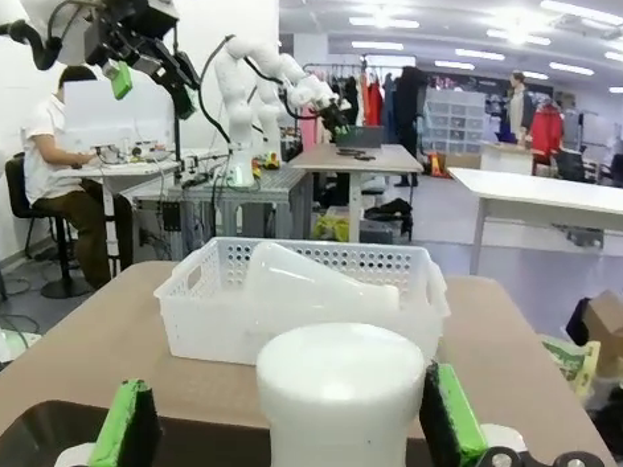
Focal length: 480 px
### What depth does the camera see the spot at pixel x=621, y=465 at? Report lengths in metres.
Around 1.339 m.

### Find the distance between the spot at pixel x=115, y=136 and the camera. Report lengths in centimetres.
Around 240.9 cm.

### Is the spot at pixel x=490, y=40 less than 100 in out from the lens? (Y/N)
N.

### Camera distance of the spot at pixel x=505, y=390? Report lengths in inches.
Around 16.7 in.

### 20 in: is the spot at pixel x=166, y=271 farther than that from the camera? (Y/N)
Y.

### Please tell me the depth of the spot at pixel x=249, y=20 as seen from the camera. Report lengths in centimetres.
Around 322.7 cm.

